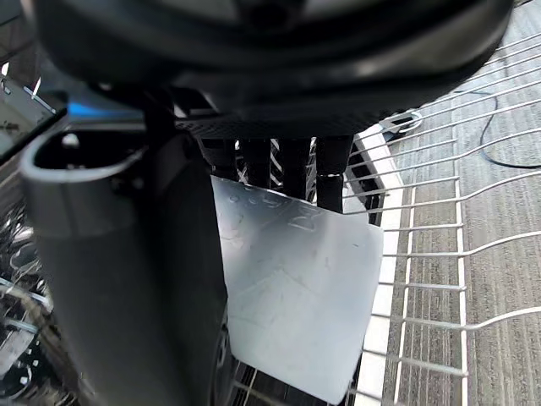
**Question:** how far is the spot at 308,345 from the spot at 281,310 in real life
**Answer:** roughly 1.4 centimetres

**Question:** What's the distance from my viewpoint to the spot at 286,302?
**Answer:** roughly 8.9 centimetres

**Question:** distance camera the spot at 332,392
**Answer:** roughly 8.2 centimetres

